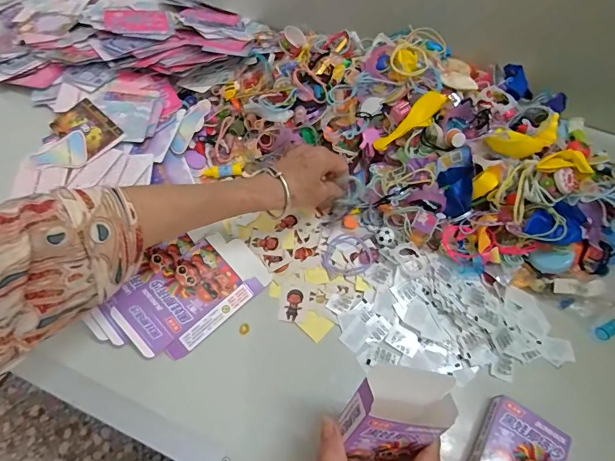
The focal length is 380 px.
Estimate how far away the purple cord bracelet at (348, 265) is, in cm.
44.4
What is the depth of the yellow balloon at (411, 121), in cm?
47.0
